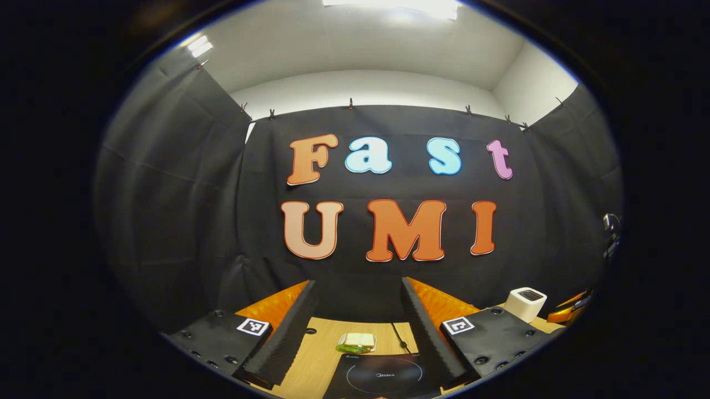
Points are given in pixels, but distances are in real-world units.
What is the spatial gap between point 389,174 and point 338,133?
0.415m

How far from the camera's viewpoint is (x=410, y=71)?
1.775 metres

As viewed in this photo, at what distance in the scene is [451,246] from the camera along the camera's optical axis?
28.73 inches

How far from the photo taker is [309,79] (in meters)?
1.925

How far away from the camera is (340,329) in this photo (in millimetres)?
609

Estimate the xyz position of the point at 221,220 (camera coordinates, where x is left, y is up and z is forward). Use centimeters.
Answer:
(69.0, -11.5, 74.1)

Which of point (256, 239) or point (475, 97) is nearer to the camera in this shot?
point (256, 239)

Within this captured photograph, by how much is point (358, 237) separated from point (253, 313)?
2.428ft

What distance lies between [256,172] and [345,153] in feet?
1.849

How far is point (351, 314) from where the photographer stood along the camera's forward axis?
733mm

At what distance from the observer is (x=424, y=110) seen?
0.927 metres

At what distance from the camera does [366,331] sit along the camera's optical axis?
59.1 cm

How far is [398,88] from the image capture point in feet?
5.652

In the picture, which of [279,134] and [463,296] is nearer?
[463,296]

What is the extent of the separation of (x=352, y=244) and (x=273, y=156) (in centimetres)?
76.0

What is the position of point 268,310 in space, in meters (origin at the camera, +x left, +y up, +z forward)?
(0.056, -0.081, 0.086)

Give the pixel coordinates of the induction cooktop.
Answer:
(385, 377)

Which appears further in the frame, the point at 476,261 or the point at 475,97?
the point at 475,97
